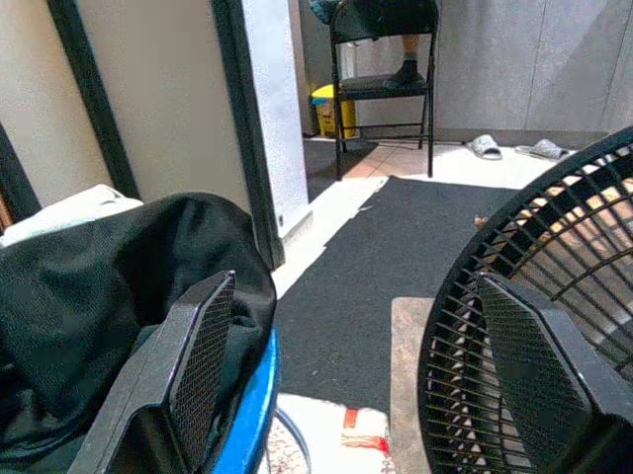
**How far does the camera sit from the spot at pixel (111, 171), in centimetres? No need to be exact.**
85

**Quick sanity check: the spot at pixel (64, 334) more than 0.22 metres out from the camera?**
no

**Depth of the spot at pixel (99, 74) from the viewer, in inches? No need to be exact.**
32

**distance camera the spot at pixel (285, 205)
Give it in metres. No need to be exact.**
1.15

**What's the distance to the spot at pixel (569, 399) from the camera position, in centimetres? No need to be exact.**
7

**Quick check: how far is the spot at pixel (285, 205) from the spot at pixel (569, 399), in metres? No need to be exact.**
1.09

